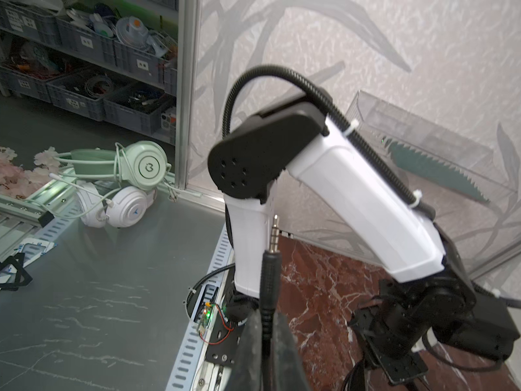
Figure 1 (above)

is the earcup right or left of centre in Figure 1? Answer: left
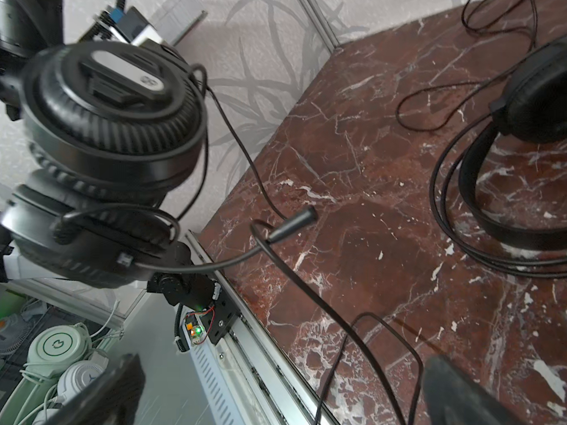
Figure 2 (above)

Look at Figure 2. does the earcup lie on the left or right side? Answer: right
